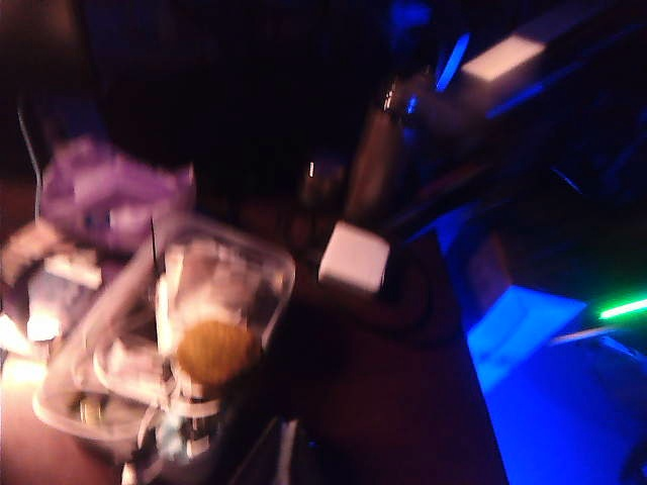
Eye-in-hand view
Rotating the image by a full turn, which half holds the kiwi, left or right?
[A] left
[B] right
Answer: A
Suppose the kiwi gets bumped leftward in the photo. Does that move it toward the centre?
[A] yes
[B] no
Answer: B
